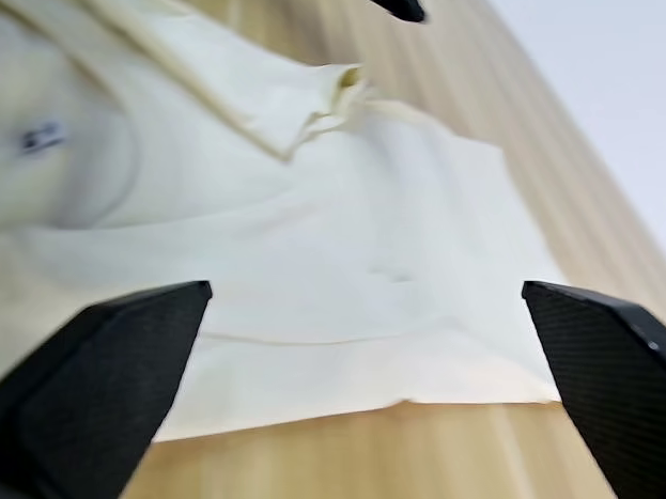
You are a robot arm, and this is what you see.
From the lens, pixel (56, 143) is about 15 centimetres away.
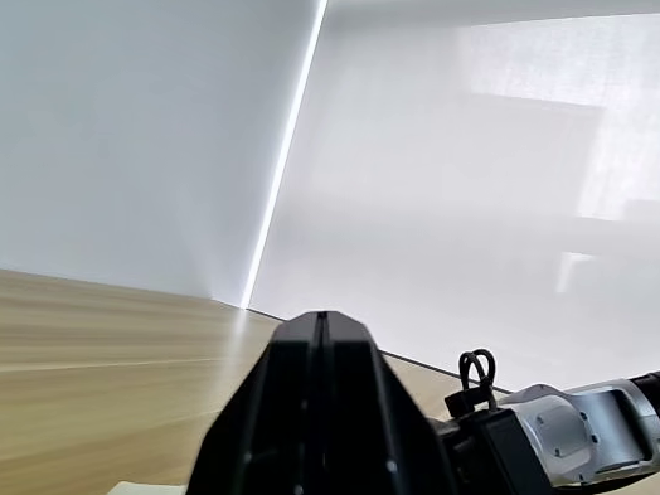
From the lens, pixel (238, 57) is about 86 centimetres away.
